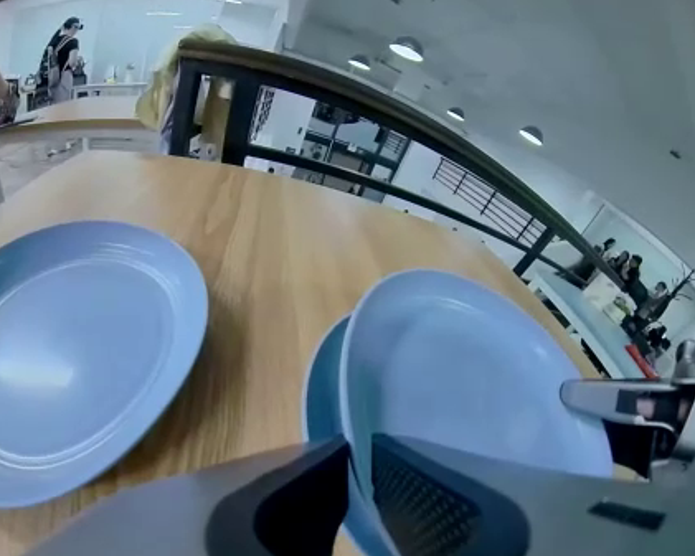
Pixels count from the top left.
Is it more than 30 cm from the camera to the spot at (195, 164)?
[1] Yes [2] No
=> [1]
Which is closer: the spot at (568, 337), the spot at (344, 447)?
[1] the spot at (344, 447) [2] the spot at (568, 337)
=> [1]
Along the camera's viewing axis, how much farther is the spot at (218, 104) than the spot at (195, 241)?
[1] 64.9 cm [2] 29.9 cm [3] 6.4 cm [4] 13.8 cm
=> [2]
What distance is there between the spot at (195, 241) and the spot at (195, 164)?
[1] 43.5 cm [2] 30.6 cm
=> [2]
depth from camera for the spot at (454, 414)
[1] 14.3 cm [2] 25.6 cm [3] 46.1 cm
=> [1]
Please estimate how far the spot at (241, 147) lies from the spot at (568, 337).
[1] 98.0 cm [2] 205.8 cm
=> [1]
